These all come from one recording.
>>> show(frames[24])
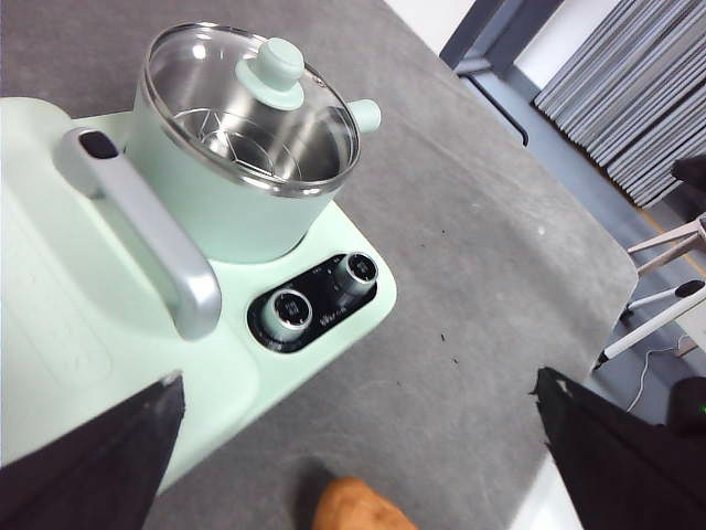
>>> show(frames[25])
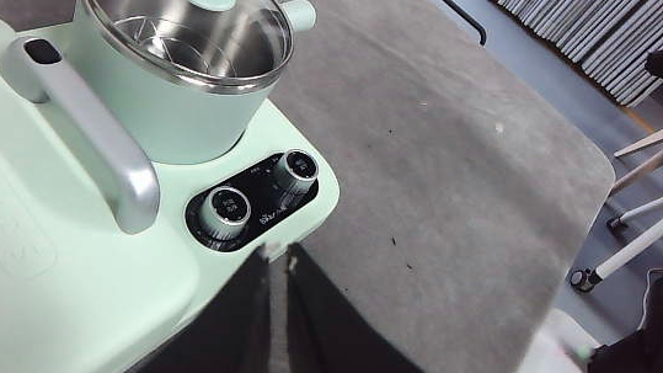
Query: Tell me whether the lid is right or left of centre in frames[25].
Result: Left.
